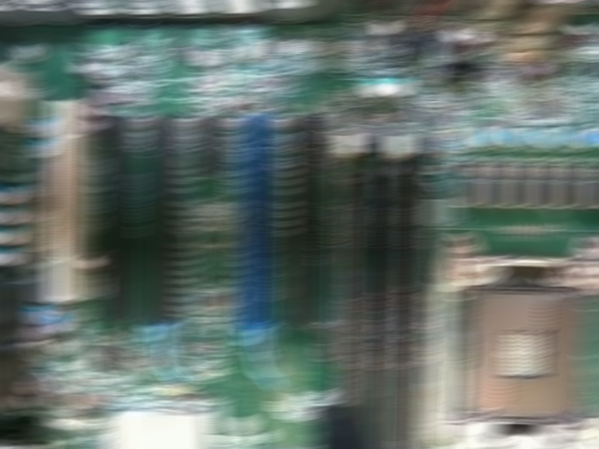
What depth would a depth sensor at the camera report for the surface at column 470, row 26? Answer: Its depth is about 21.2 cm.
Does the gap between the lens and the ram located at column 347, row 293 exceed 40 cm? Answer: no
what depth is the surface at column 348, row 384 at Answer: Around 21.1 cm.
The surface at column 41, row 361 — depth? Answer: Estimated at 22.0 cm.
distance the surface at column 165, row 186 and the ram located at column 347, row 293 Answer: About 9.1 cm.
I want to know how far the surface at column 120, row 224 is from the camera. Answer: Approximately 21.2 cm.
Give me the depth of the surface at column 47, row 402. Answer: Estimated at 21.9 cm.
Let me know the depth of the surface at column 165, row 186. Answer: I'd say 20.9 cm.
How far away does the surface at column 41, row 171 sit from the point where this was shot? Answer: I'd estimate 21.6 cm.
